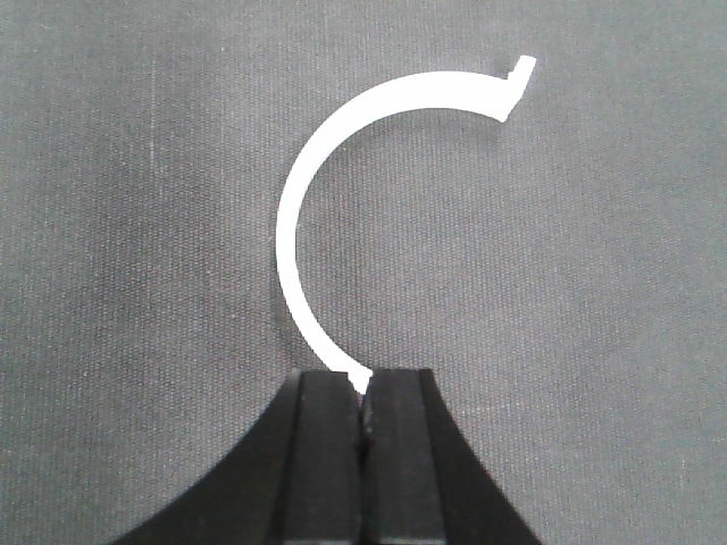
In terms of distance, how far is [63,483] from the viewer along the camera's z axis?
0.823 feet

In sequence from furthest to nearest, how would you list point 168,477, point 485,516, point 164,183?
point 164,183, point 168,477, point 485,516

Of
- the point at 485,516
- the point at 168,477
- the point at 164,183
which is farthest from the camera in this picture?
the point at 164,183

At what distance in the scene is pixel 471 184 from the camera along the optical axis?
28.6 cm

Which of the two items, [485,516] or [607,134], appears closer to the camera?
[485,516]

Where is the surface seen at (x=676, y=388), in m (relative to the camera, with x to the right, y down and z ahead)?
(0.159, 0.069, 0.277)

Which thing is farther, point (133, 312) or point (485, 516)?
point (133, 312)

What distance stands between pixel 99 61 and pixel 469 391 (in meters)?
0.244

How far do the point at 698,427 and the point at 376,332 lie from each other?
0.535 ft

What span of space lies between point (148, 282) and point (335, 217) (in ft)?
0.310

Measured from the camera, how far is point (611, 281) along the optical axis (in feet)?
0.928

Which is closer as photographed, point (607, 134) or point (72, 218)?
point (72, 218)

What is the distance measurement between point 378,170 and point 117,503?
0.641 ft

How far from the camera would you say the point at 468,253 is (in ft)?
0.920

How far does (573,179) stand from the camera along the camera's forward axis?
289 millimetres

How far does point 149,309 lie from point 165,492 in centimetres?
8.2

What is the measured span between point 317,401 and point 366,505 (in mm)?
26

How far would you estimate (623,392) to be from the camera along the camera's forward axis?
27.5 centimetres

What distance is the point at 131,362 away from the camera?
0.855ft

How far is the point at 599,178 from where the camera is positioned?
290 millimetres

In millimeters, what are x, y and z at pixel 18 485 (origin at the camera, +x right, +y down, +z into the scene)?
(-146, 104, 248)

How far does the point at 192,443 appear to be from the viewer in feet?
0.843

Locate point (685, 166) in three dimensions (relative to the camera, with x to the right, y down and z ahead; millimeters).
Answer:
(174, -43, 294)
